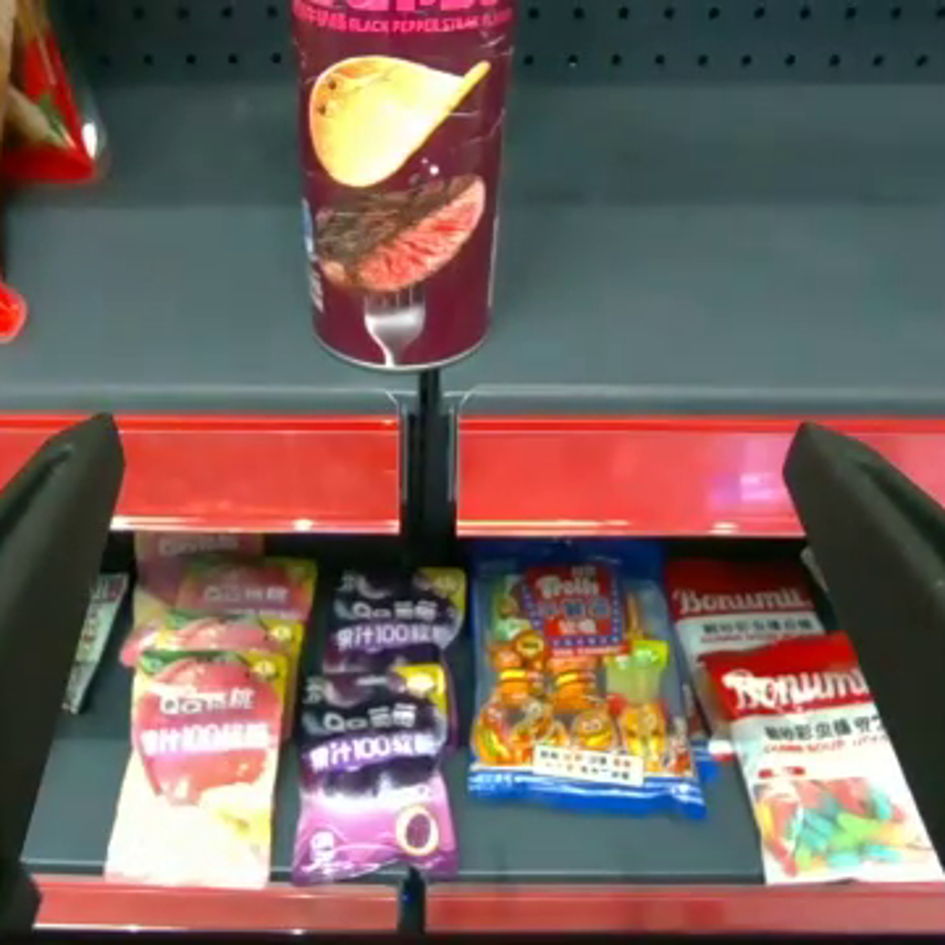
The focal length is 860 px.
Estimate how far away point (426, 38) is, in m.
0.229
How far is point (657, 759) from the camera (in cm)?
61.1
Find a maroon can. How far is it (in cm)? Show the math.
Pixel: (397, 185)
Endpoints: (303, 186), (497, 186)
Apparent size = 497 - 303 = 194 px
True size ≈ 6.0 cm
Distance from the camera = focal length × true size / apparent size = 860 × 6.0 / 194 = 26.6 cm
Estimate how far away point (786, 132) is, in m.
0.450
